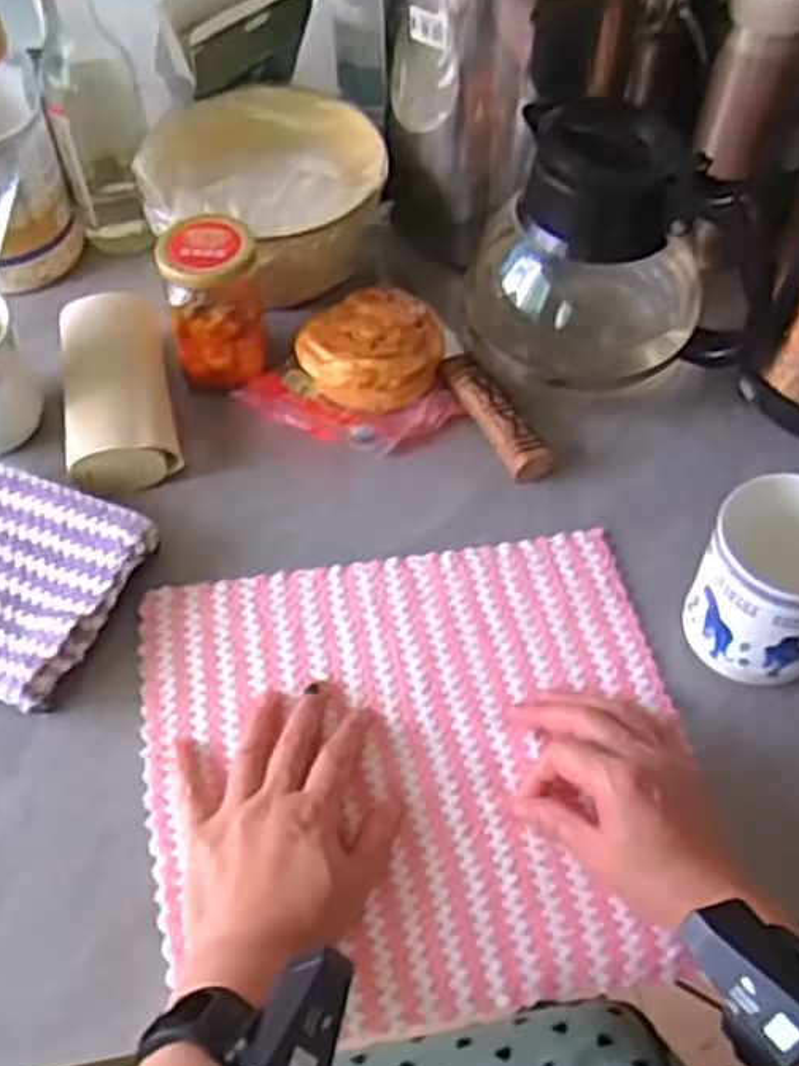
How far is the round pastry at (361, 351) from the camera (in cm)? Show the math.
Opposite edges: (293, 349), (447, 349)
Physical span ≈ 10.6 cm
Span in pixels = 447 - 293 = 154 px
Focal length ≈ 1040 px
Depth = focal length * physical span / span in pixels = 1040 * 10.6 / 154 = 71.6 cm
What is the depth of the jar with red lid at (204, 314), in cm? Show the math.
Opposite edges: (196, 216), (236, 389)
Physical span ≈ 12.1 cm
Span in pixels = sqrt((236 - 196)^2 + (389 - 216)^2) = 178 px
Depth = focal length * physical span / span in pixels = 1040 * 12.1 / 178 = 70.7 cm
